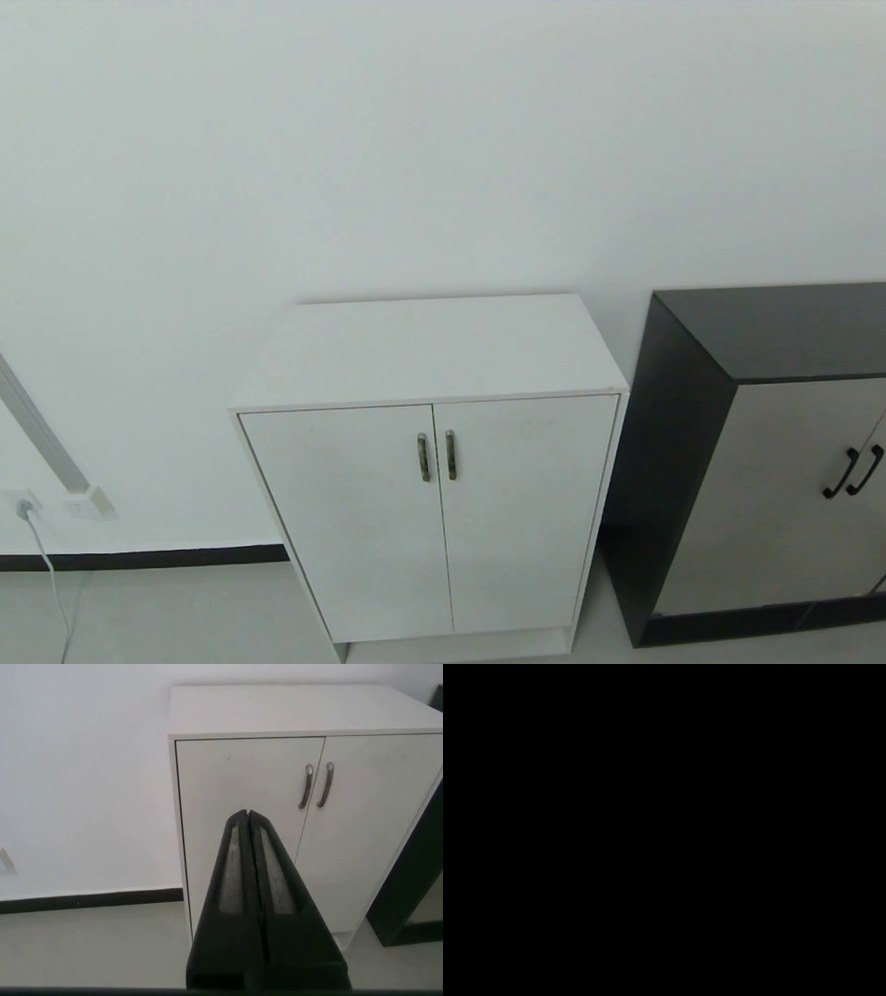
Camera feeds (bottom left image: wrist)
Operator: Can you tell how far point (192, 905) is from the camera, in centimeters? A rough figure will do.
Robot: Maybe 60 cm.
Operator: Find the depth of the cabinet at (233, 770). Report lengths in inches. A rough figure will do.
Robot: About 16 in.
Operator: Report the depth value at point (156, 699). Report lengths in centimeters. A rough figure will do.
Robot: 58 cm.
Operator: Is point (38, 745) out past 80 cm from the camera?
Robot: No.
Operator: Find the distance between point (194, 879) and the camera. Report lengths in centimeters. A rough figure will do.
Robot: The depth is 55 cm.
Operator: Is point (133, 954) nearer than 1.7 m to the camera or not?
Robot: Yes.
